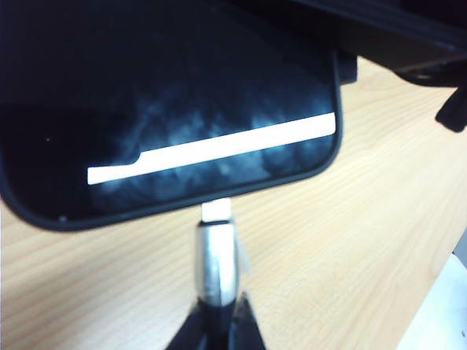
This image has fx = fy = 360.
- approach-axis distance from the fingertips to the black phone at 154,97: 1 centimetre.
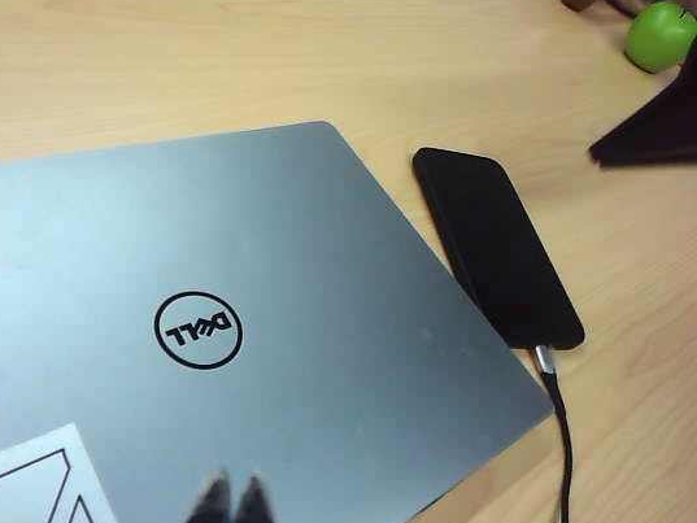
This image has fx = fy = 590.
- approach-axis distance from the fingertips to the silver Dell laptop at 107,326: 14 centimetres.
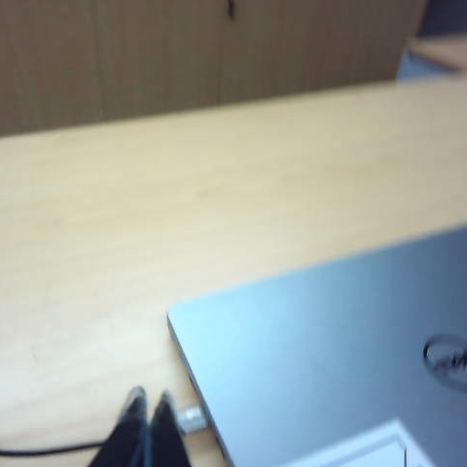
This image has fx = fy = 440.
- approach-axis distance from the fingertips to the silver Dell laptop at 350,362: 15 centimetres.
